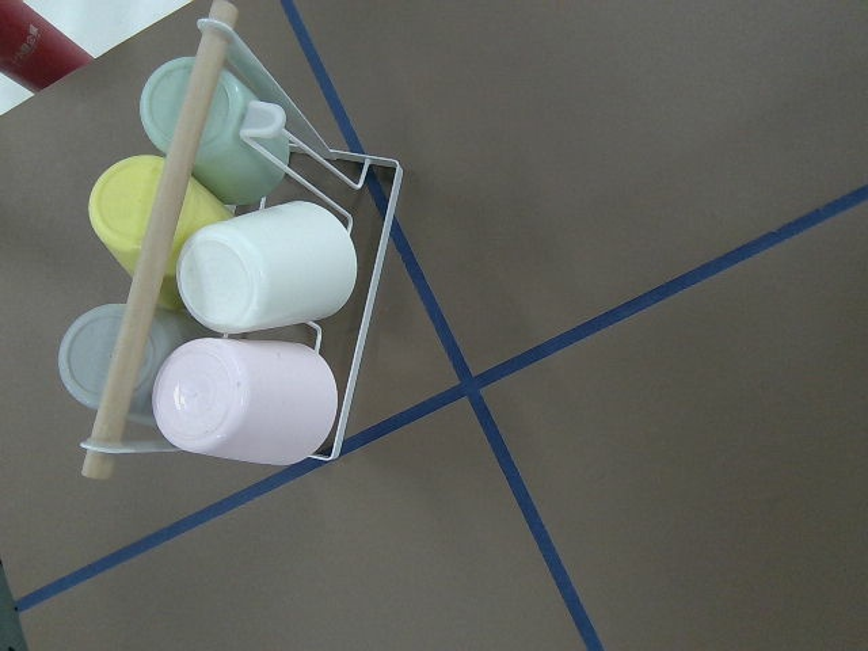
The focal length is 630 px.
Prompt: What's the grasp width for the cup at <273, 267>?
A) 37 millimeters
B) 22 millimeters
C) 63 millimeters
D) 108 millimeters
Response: C

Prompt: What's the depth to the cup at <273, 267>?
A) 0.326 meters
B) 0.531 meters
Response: A

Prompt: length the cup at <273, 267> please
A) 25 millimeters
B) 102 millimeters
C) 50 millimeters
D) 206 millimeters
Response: B

